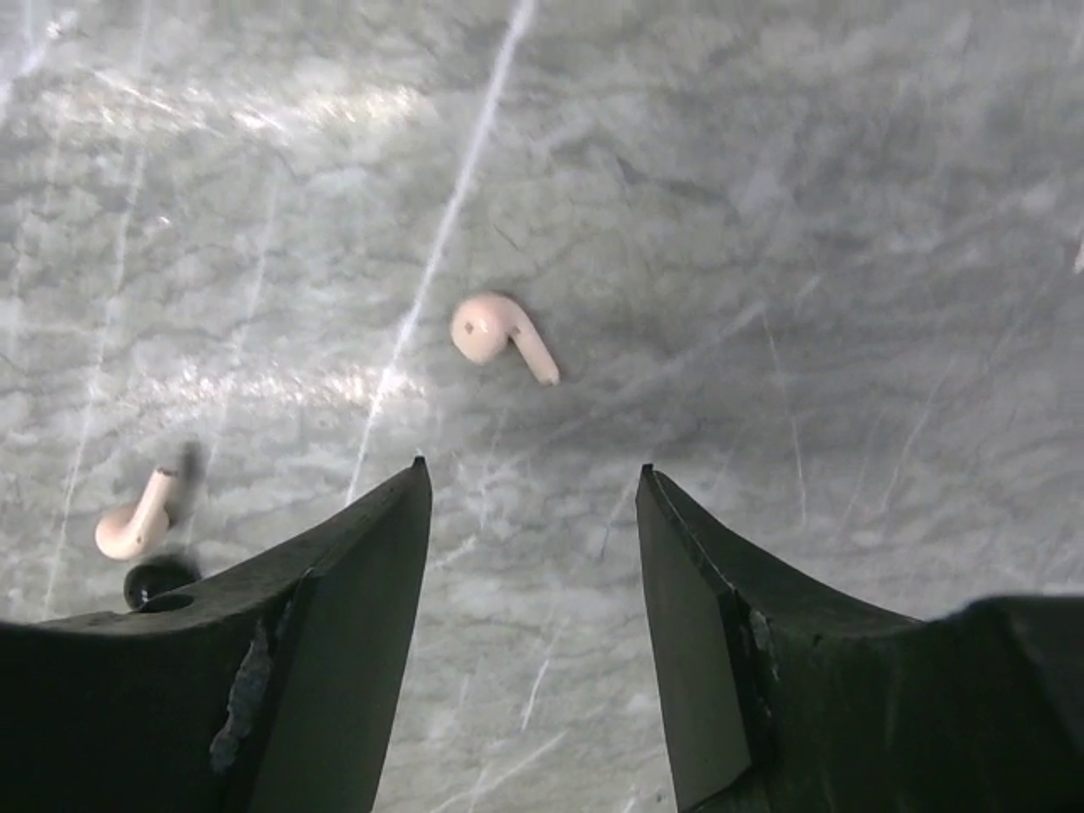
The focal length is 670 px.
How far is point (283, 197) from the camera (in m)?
0.165
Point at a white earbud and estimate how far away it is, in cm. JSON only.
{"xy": [486, 320], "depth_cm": 17.4}
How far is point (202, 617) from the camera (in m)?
0.068
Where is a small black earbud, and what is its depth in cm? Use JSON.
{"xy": [163, 575], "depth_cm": 19.6}
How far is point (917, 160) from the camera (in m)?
0.164
